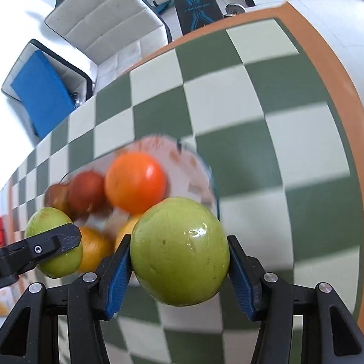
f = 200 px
**I'd like the distance from the camera to the surface at (x=281, y=85).
(A) 18 cm
(B) 32 cm**
(A)

**Please tell me the depth of the surface at (x=133, y=167) as seen from the camera.
(A) 28 cm
(B) 43 cm
(C) 11 cm
(D) 18 cm**
(D)

**checking depth order, the surface at (x=126, y=195) or the surface at (x=253, y=275) nearer the camera?
(A) the surface at (x=253, y=275)
(B) the surface at (x=126, y=195)**
(A)

